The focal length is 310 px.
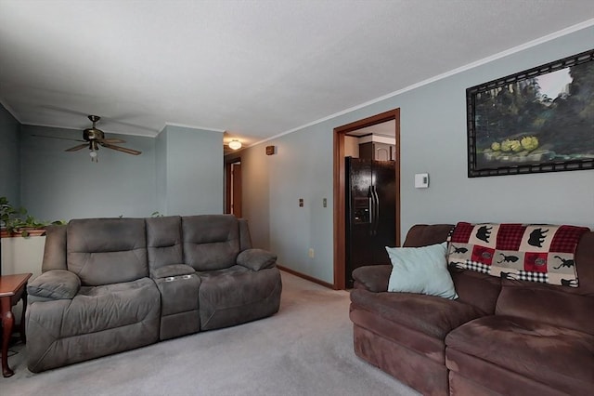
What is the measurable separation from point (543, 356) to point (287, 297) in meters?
2.80

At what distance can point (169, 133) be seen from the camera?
462 centimetres

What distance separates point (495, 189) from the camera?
246cm

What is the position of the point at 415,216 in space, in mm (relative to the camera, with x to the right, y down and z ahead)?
(1182, 181, 3090)

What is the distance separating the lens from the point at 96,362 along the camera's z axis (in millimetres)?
2311

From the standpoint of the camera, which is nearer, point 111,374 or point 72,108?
point 111,374

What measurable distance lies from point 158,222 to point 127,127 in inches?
99.0

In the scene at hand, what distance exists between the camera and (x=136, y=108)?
12.8 ft

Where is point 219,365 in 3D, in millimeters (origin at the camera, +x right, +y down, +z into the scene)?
(-563, 1217, 2248)

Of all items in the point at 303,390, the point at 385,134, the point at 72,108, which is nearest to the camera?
the point at 303,390

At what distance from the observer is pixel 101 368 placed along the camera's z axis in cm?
222

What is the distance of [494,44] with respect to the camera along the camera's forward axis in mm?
2295

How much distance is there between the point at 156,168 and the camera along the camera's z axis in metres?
5.47

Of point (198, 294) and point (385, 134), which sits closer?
point (198, 294)

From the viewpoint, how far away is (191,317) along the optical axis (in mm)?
2732

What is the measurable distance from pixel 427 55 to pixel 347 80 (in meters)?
0.75

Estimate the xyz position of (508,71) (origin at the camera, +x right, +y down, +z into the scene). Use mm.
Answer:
(1641, -984, 2404)

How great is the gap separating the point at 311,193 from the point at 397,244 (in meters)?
1.66

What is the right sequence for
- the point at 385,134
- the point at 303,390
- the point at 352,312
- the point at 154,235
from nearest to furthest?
the point at 303,390
the point at 352,312
the point at 154,235
the point at 385,134

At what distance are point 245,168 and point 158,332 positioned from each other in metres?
4.23

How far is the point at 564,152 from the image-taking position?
6.84ft

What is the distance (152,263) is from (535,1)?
3586 mm

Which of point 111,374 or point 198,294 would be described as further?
point 198,294
